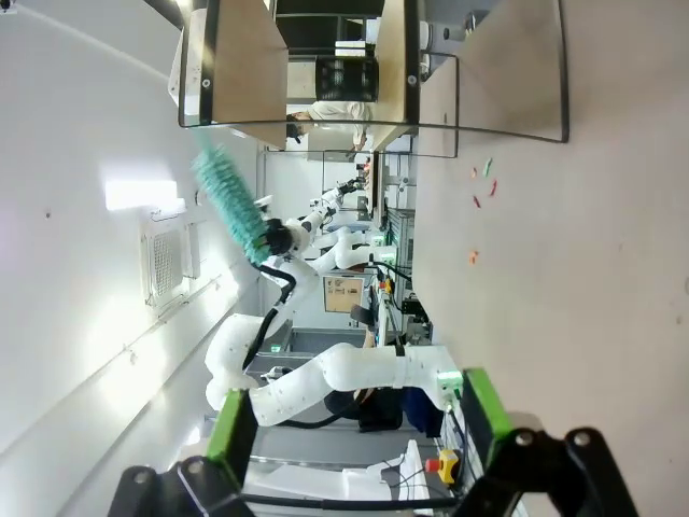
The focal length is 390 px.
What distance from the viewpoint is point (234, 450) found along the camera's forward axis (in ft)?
0.35

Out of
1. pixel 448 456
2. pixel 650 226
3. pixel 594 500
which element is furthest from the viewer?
pixel 448 456

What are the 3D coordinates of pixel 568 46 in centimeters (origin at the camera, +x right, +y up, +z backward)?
(25.0, 23.8, -31.6)

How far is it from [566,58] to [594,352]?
305 mm

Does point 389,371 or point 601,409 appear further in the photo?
point 389,371

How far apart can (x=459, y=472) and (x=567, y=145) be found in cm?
88.2

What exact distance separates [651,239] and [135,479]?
327 mm

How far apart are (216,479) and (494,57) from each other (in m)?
0.64

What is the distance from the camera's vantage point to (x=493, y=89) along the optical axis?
1.754ft

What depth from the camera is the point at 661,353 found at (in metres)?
0.20

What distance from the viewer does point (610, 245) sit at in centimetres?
27.8

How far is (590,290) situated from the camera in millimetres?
308

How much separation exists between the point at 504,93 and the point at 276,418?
90.0 cm

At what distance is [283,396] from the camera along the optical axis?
973mm

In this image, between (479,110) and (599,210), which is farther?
(479,110)

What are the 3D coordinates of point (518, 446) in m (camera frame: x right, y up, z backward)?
(0.052, -0.050, -0.094)

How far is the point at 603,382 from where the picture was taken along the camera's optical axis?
0.27 metres

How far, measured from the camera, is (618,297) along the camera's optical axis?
0.868ft

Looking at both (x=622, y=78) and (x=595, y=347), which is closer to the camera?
(x=622, y=78)

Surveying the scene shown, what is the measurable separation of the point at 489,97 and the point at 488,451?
0.60m

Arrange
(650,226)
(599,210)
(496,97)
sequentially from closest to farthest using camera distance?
1. (650,226)
2. (599,210)
3. (496,97)

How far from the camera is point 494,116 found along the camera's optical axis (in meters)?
0.54

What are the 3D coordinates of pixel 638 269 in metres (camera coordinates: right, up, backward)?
(0.235, 0.000, -0.237)
